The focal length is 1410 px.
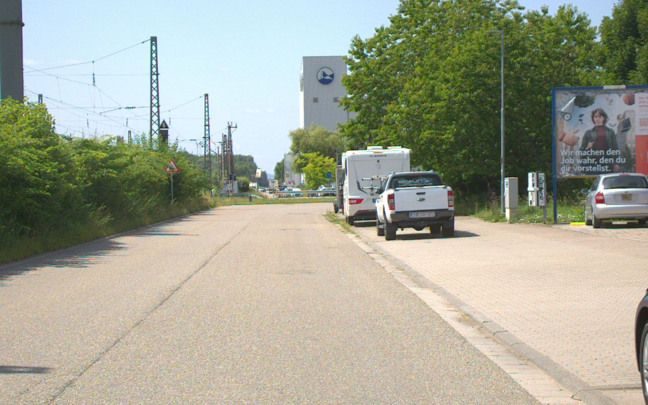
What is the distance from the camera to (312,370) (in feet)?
37.6

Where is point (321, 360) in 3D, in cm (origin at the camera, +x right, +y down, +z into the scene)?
(-2, 135, 1209)

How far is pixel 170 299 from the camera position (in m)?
18.4

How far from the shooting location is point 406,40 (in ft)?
207

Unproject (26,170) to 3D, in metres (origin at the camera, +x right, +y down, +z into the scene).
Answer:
(-5.76, -0.62, 27.15)

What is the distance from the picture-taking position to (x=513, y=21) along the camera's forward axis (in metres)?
57.9

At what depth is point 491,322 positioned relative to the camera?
49.7 ft

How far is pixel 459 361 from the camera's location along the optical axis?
480 inches

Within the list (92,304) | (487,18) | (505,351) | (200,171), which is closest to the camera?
(505,351)

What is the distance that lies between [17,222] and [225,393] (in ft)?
61.6

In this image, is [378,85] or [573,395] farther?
[378,85]

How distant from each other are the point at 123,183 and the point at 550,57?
2237 cm

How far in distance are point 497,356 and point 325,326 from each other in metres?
2.89

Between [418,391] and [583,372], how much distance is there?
1.60m

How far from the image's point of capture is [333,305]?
1751 centimetres

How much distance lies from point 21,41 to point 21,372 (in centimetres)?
3430

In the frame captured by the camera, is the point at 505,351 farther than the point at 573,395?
Yes

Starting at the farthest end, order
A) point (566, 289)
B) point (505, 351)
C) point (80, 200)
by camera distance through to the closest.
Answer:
point (80, 200), point (566, 289), point (505, 351)

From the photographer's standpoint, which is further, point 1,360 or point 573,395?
point 1,360

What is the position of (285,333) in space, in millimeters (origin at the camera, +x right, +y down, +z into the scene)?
(-394, 1323, 14280)

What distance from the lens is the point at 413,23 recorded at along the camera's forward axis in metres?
63.4

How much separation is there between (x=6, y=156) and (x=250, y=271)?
5.33 metres

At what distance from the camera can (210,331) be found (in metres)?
14.4
